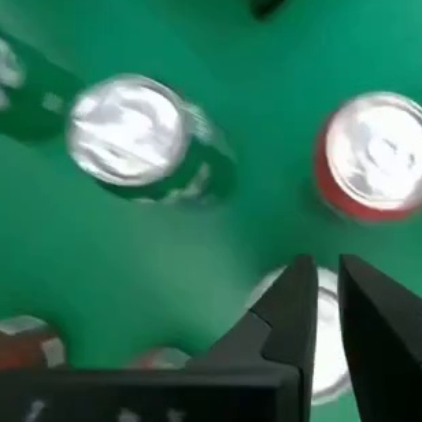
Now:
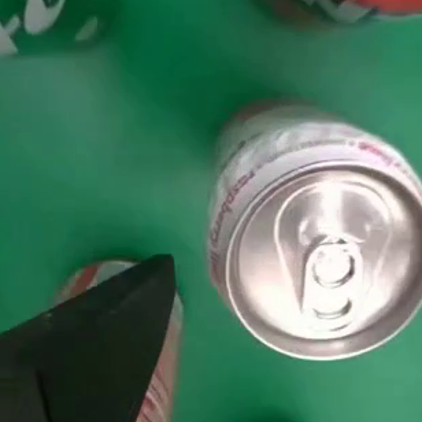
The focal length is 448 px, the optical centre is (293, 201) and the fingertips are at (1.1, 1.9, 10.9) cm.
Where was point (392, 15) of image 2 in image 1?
[362, 221]
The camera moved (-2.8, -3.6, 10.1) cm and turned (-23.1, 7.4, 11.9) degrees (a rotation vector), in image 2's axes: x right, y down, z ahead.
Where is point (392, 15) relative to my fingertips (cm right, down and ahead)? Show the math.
Same point in image 1: (362, 221)
Lens distortion: small
Without the rotation = (362, 221) rotated by (23.1, -7.4, -11.9) degrees = (289, 25)
Shift in x = 289 − 392 = -103 px
Pixels from centre = 289 − 293 = -4 px
Depth = (focal length × move right − pixels from centre × move ahead) ÷ shift = (448 × (-2.8) − (-4) × 10.1) ÷ (-103) = (-1254.4 − (-40.4)) ÷ (-103) = -1214 ÷ (-103) = 11.8 cm
Right of the camera = (x − centre x) × depth ÷ focal length = (392 − 293) × 11.8 ÷ 448 = 2.6 cm
Down from the camera = (y − centre y) × depth ÷ focal length = (15 − 201) × 11.8 ÷ 448 = -4.9 cm
From the fingertips = (right, down, depth) − fingertips = (2.6, -4.9, 11.8) − (1.1, 1.9, 10.9) = (1.5, -6.8, 0.9) cm
Between the fingers? no
